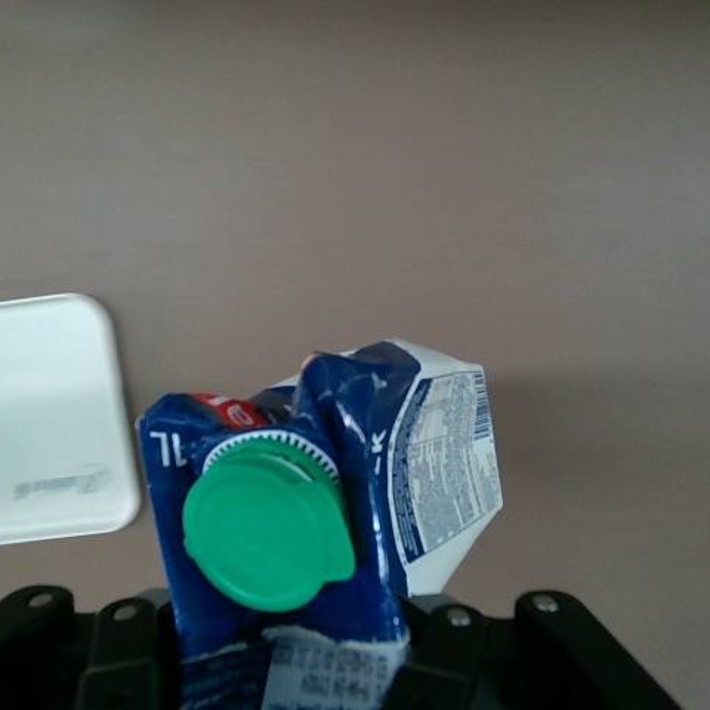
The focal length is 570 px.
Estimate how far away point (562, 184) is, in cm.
49.4
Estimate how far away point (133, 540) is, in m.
0.540
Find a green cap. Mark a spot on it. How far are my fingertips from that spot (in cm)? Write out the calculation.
Where the fingertips would meet: pixel (307, 565), depth: about 16.4 cm
Green cap: pixel (265, 527), depth: about 9.4 cm
Ahead = object depth - fingertip depth = 9.4 - 16.4 = -7.0 cm
Right of the fingertips: about -0.2 cm
Down from the fingertips: about -3.2 cm
Straight-line distance = sqrt(ahead^2 + right^2 + down^2) = sqrt((-7.0)^2 + (-0.2)^2 + (-3.2)^2) = 7.7 cm
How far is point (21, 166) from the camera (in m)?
0.497
